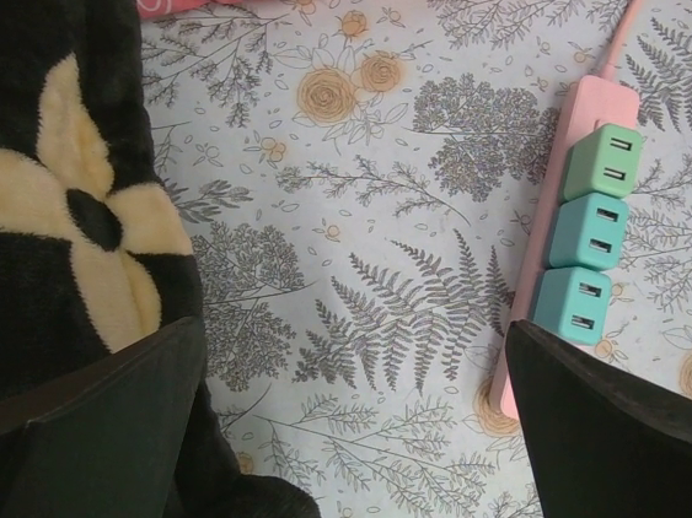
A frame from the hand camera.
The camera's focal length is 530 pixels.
Relative to the light blue plug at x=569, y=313, the gripper is on the left.
To bring the pink power strip to the horizontal middle of the image, push it to the left.
The pink power strip is the target; the vertical direction the light blue plug needs to travel in the image is up.
